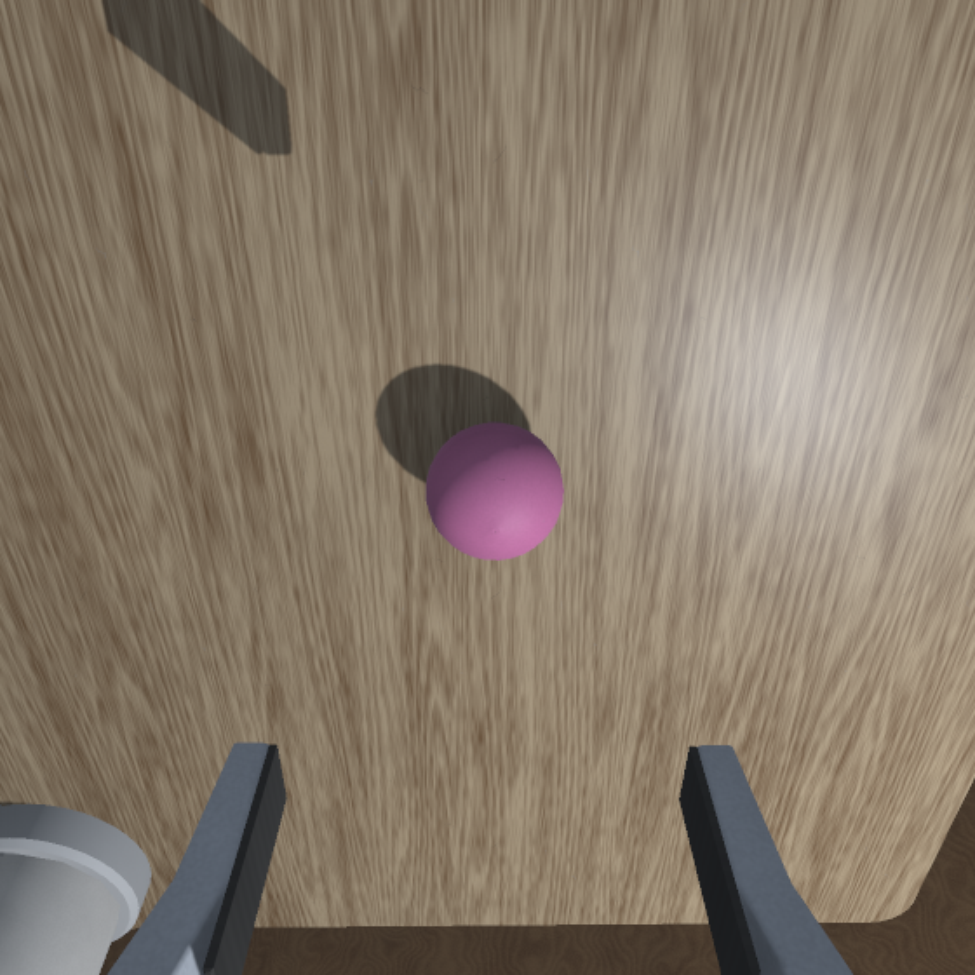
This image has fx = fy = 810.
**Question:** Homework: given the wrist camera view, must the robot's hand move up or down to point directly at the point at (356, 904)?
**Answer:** Down

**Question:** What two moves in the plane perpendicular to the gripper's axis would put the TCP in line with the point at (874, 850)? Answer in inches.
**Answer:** Right: 7.3 in; down: 9.3 in

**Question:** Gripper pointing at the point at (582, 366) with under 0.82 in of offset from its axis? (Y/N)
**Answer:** N

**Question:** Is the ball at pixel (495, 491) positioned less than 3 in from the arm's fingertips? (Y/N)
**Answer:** N

